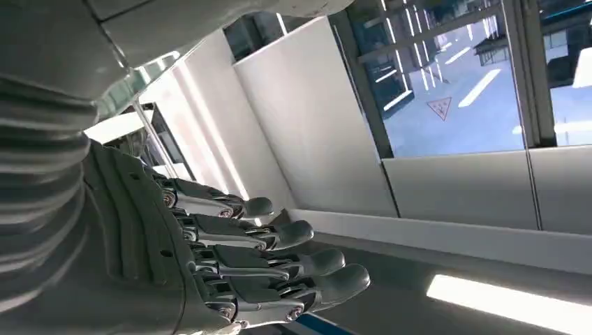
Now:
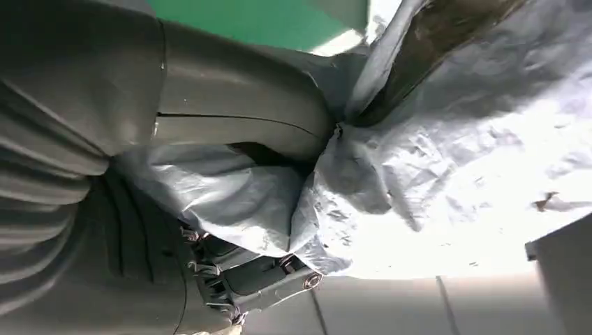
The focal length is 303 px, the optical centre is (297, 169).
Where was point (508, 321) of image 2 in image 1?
out of view
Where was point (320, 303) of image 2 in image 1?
[391, 180]
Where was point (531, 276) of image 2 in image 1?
out of view
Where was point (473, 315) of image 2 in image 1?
[563, 190]
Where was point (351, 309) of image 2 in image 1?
[423, 185]
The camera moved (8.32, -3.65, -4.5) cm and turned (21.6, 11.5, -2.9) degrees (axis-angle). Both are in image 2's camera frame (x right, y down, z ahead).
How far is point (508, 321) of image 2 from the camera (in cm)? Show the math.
Same point in image 1: out of view, so can't triangulate
Estimated depth ≈ 226.0 cm
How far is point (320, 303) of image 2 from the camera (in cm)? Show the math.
Same point in image 1: (391, 180)
Lens distortion: small
With the camera's turn undone = (391, 180) rotated by (-21.6, -11.5, 2.9) degrees = (329, 303)
Shift in x = 329 − 320 = 9 px, too small to triangulate
Estimated depth ≈ 296.6 cm
